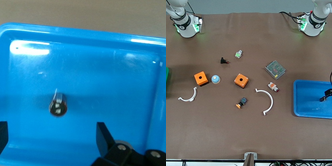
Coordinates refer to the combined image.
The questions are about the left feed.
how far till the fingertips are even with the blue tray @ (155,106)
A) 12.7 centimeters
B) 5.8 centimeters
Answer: A
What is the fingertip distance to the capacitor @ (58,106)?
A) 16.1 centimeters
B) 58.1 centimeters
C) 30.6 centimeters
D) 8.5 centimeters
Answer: D
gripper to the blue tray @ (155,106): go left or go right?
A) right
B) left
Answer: A
